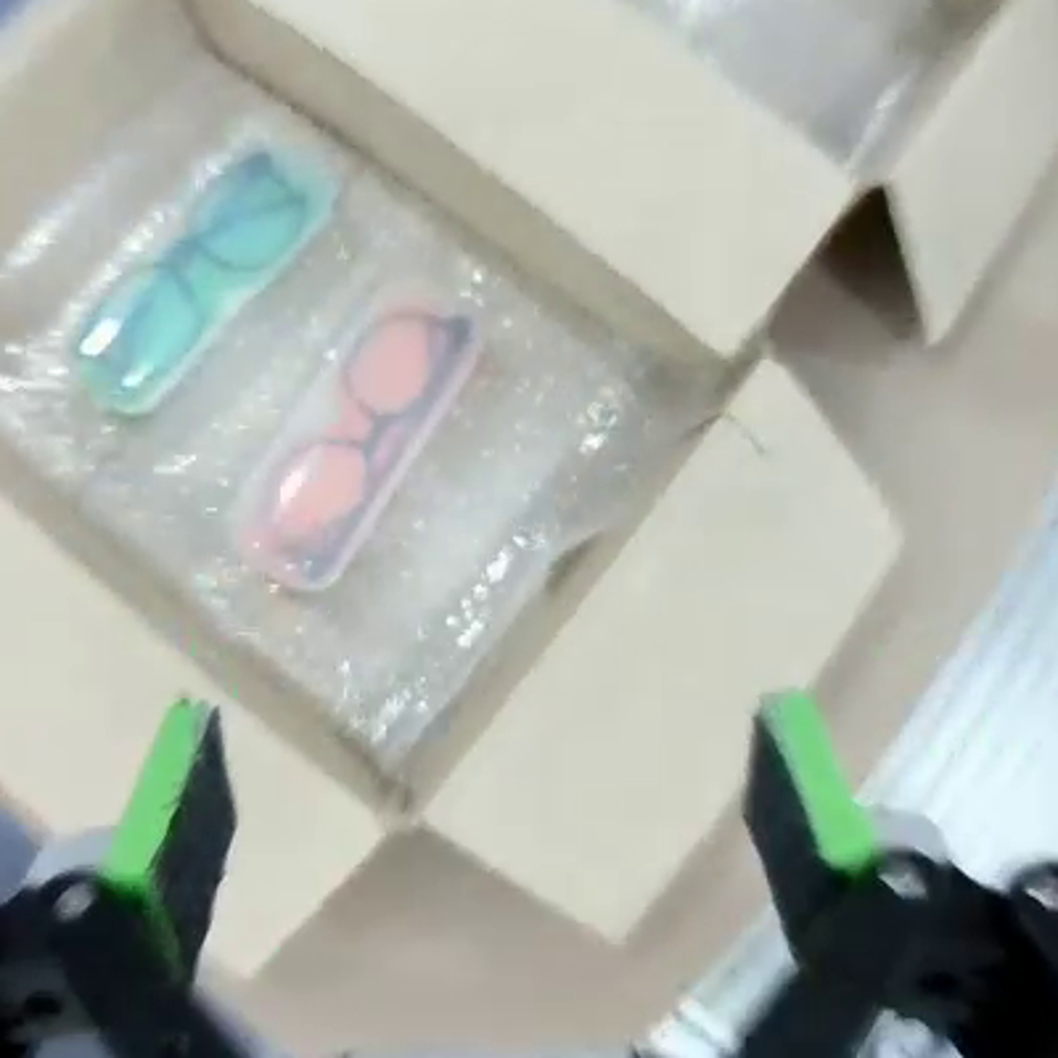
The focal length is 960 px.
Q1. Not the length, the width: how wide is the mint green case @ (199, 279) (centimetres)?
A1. Looks like 5.0 cm.

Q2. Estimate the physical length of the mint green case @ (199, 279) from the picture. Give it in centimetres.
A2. Probably 16.3 cm.

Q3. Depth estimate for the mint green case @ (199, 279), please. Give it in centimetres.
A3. The mint green case @ (199, 279) sits about 46.7 cm away.

